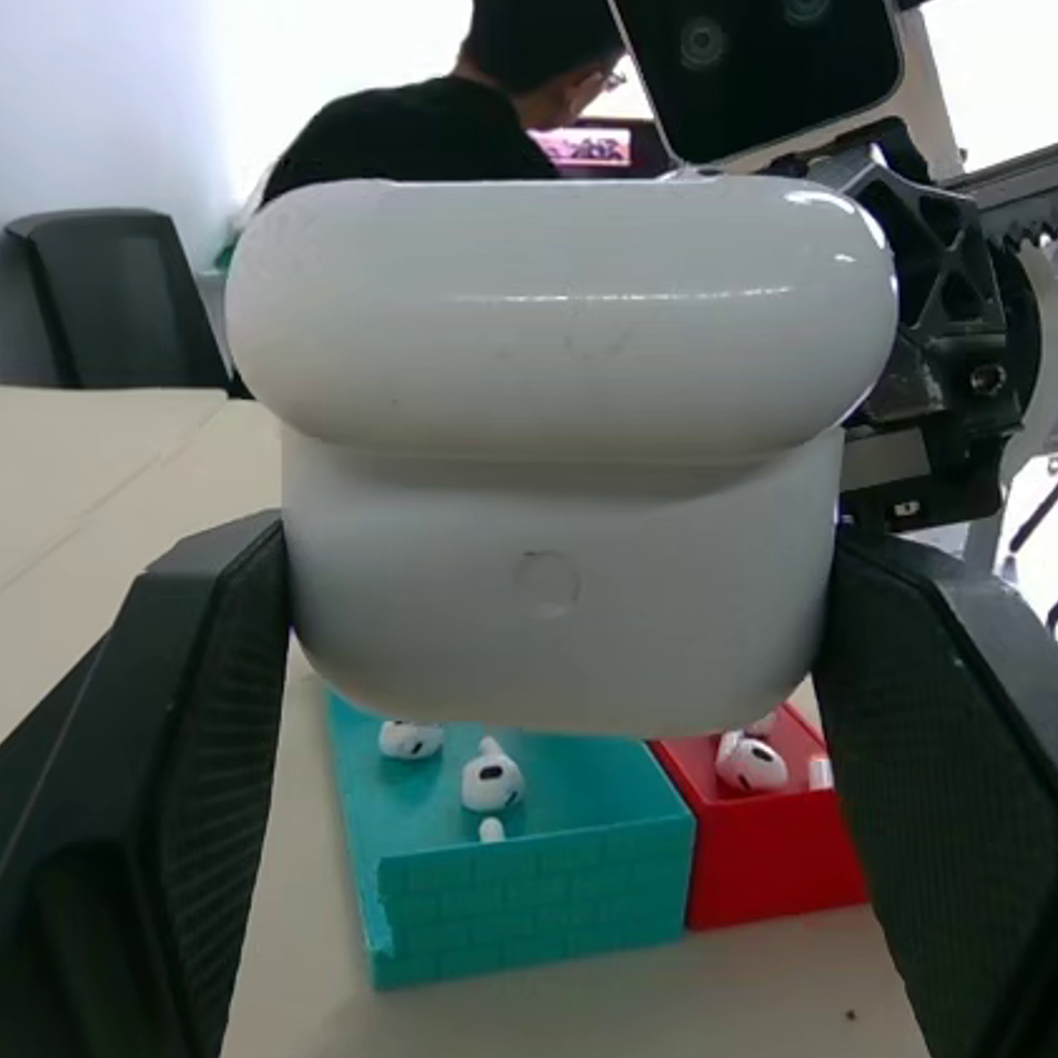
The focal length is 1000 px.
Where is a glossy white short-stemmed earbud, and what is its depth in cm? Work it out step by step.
Pixel: (491, 780)
Endpoints: (465, 807), (511, 761)
Size in pixels = √((511 - 465)² + (807 - 761)²) = 65 px
Physical size ≈ 2.1 cm
Depth = focal length × physical size / size in pixels = 1000 × 2.1 / 65 = 32.3 cm
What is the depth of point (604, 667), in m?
0.089
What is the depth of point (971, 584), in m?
0.078
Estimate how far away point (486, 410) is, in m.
0.079
